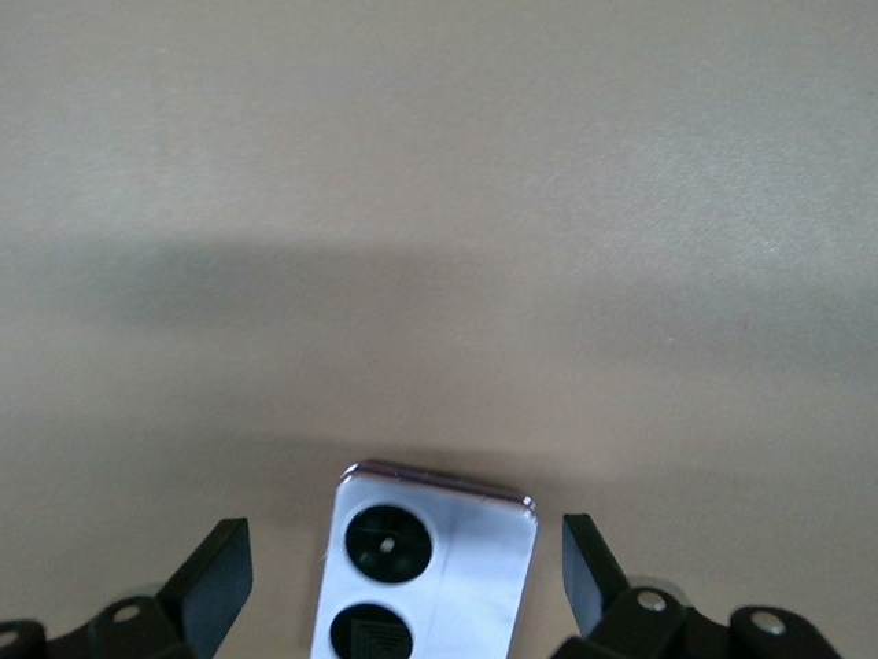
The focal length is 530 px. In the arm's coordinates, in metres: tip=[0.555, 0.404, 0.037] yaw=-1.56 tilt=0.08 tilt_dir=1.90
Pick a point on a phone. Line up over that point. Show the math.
Phone: at (431, 548)
Going straight down, the gripper lands at: (415, 493)
Gap right in the image ≈ 0.006 m
Gap up in the image ≈ -0.019 m
Image right, in the arm's axes = (cos(yaw), sin(yaw)) = (cos(-1.56), sin(-1.56)) = (0.011, -1.000)
Image up, in the arm's axes = (-sin(yaw), cos(yaw)) = (1.000, 0.011)
Move = gap right × image right + gap up × image up = 0.006 × (0.011, -1.000) + (-0.019) × (1.000, 0.011) = (-0.019, -0.006) m
Goal = tip + move = (0.555, 0.404) + (-0.019, -0.006) = (0.536, 0.398) m
Distance to move = √((-0.019)² + (-0.006)²) = 0.01992 m
Already lined up (within 0.02 m)? 0.01992 < 0.02, so yes
